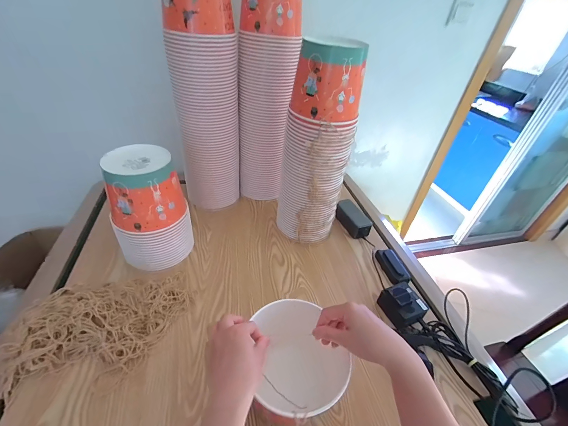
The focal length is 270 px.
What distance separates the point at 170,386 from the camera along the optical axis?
0.459 metres

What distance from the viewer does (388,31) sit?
4.309 feet

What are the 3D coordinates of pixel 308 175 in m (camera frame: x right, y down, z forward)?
(0.056, -0.088, 0.629)

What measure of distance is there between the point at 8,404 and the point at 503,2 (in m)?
1.710

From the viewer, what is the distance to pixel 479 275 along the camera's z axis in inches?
69.44

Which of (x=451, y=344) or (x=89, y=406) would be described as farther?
(x=451, y=344)

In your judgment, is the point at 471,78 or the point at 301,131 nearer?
the point at 301,131

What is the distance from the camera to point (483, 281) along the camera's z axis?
1.744 m

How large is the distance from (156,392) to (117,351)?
0.326 ft

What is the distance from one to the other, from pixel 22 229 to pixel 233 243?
912 millimetres

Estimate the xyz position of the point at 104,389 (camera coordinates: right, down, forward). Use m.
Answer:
(-0.295, 0.288, 0.442)

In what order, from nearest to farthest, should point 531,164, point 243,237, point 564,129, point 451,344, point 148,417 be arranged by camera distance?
1. point 148,417
2. point 451,344
3. point 243,237
4. point 564,129
5. point 531,164

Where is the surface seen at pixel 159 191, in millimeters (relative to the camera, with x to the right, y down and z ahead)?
(-248, -43, 537)

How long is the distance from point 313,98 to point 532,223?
7.711 ft

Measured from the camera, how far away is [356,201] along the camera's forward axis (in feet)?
3.078

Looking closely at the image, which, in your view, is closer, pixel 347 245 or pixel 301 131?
pixel 301 131

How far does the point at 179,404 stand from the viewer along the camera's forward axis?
442 millimetres

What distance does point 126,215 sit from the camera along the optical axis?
541mm

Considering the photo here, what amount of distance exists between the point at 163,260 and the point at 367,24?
55.66 inches

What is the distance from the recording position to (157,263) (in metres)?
0.602

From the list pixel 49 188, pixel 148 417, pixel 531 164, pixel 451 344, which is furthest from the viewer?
pixel 531 164

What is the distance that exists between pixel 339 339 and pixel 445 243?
1.906 m

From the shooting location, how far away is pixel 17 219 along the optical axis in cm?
101.9
